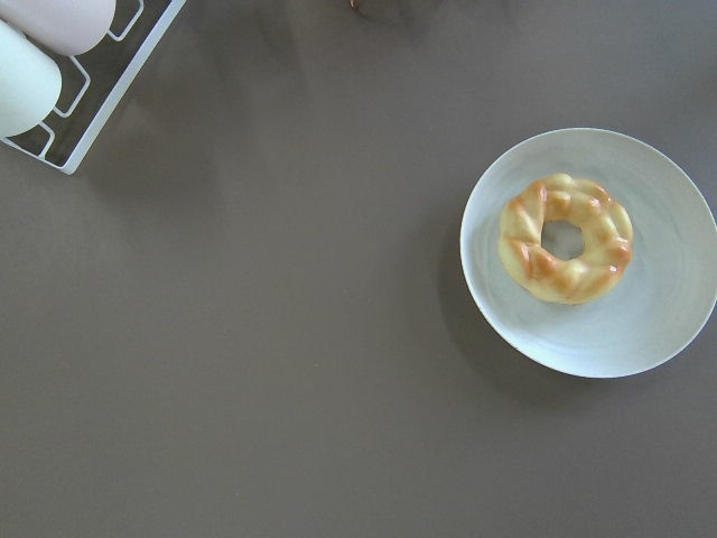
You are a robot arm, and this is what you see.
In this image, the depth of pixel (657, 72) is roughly 46.0 cm.
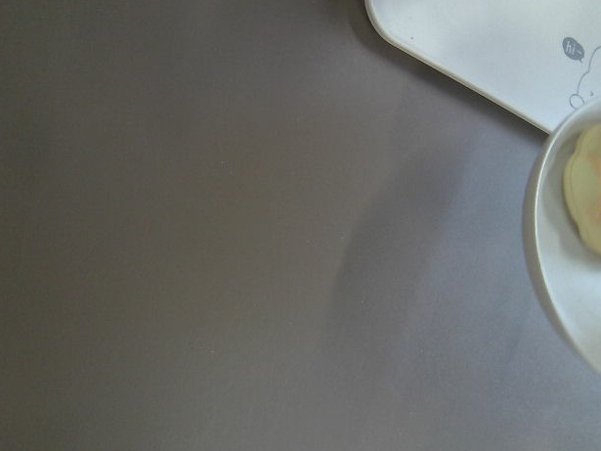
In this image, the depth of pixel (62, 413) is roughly 27.2 cm.
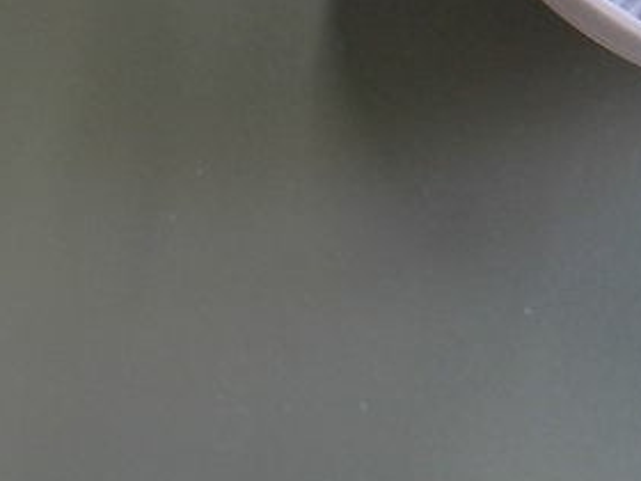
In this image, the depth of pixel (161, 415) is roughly 31.3 cm.
